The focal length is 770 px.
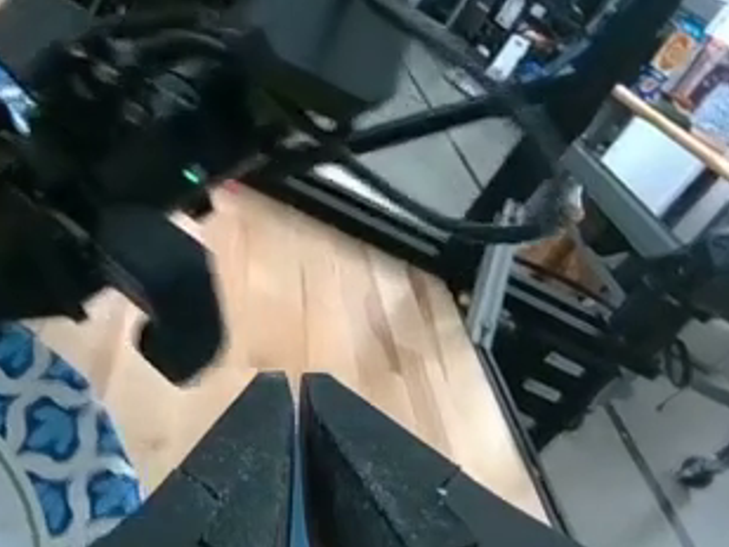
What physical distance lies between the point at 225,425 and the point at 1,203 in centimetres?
22.6

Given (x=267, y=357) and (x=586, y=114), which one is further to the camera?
(x=586, y=114)

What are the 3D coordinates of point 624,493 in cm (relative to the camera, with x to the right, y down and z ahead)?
(84.2, 73.3, 272.3)

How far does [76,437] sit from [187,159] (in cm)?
12.6

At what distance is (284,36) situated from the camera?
26.2 cm

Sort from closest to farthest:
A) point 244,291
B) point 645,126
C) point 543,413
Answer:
point 244,291 < point 543,413 < point 645,126

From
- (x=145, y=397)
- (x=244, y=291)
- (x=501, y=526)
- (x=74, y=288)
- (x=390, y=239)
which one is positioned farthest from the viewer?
(x=390, y=239)

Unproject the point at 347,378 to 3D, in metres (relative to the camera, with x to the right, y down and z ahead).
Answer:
(-0.014, 0.075, 0.558)

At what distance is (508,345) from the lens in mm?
870

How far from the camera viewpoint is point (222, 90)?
0.287 meters

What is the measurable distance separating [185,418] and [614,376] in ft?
2.010

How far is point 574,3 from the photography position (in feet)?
15.664

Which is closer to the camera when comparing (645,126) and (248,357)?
(248,357)

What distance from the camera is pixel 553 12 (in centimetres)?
482.3

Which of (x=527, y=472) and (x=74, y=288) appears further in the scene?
(x=527, y=472)

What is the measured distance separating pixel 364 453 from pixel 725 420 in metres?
3.738

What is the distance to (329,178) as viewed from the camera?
2.738 ft

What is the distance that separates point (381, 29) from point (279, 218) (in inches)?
17.75

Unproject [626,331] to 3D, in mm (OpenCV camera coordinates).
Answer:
(284, 64, 913)

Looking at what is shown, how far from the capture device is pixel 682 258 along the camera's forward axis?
33.99 inches

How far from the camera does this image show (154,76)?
0.901 feet

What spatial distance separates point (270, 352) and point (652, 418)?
305.9cm

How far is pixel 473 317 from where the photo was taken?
0.761 metres
